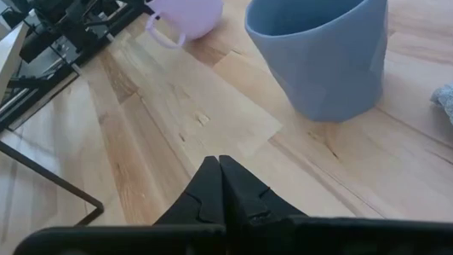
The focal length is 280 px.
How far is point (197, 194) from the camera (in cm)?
7.2
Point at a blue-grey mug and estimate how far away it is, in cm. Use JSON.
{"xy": [317, 12], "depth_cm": 22.4}
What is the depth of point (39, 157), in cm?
46.7
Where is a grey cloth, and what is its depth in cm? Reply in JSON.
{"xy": [442, 100], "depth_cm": 16.6}
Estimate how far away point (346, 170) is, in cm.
19.3
